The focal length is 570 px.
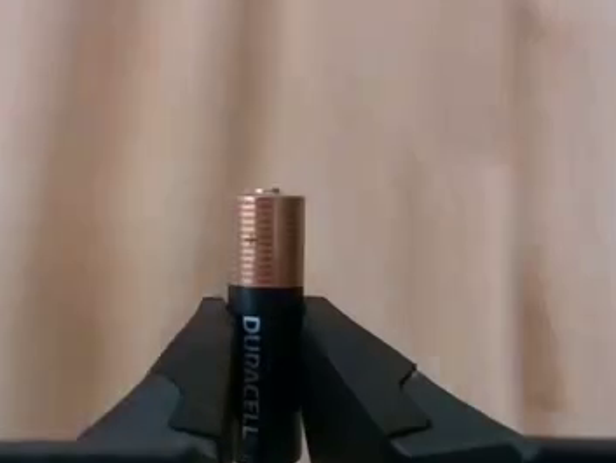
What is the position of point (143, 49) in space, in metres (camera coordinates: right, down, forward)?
(-0.062, -0.068, 0.205)

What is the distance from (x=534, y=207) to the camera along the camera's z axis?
210 mm

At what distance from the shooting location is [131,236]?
0.628ft

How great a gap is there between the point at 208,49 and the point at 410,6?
78 mm

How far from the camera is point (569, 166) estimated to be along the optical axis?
21.4 cm

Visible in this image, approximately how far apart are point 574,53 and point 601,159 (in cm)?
4.1

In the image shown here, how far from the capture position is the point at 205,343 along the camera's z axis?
82mm

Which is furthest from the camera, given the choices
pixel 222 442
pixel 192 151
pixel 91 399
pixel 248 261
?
pixel 192 151

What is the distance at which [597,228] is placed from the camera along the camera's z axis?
0.692 ft

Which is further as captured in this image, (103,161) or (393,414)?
(103,161)

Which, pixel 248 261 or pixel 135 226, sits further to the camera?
pixel 135 226

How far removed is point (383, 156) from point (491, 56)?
5.7 centimetres

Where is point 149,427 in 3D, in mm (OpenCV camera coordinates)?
(-17, 21, 58)

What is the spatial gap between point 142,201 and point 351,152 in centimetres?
7.7

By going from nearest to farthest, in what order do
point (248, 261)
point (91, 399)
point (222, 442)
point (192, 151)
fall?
point (222, 442), point (248, 261), point (91, 399), point (192, 151)

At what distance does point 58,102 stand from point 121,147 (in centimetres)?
3.0

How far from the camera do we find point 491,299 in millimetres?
202

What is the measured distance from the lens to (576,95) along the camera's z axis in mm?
220

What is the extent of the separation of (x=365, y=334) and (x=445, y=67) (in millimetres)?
154

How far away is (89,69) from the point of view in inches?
7.93

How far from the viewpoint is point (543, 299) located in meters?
0.204

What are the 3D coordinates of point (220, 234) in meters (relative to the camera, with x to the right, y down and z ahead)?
(-0.031, 0.001, 0.195)

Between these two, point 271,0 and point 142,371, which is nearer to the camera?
point 142,371
